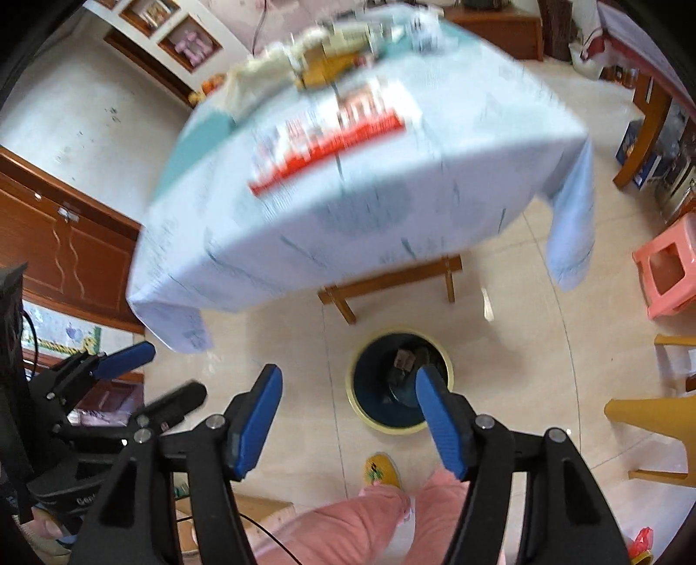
nearest to cam (the spot at (185,105)|the spot at (346,146)) - the spot at (346,146)
the spot at (346,146) → the spot at (172,141) length - 124.0 inches
the spot at (156,211)-the spot at (172,141) closer to camera - the spot at (156,211)
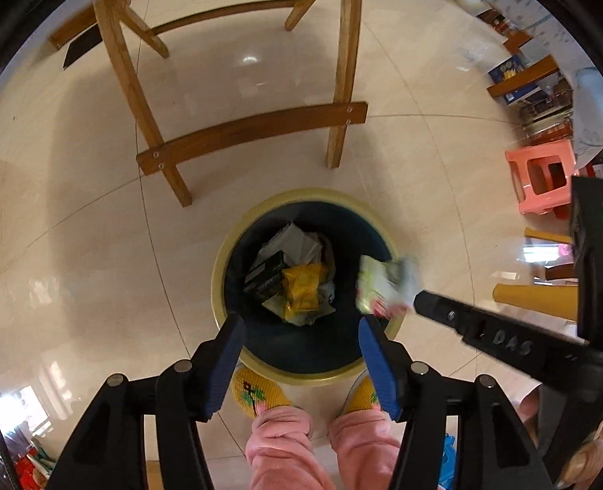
nearest to cam (the spot at (384,170)|the spot at (322,316)) - the spot at (322,316)
the spot at (209,424) → the spot at (322,316) length - 16.6 inches
the spot at (209,424)-the spot at (294,335) closer to camera - the spot at (294,335)
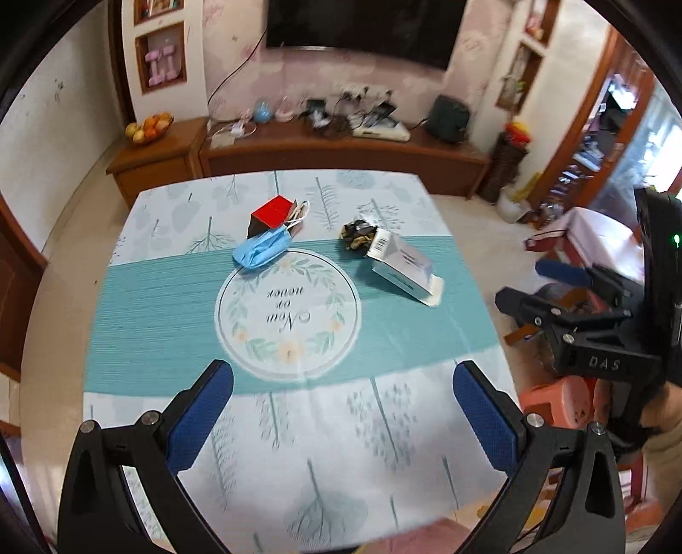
nearest to cam (the spot at (215,263)|the spot at (515,372)) - the spot at (215,263)
the spot at (498,229) → the spot at (515,372) length - 41.5 inches
the spot at (277,333)-the spot at (353,103) closer to camera - the spot at (277,333)
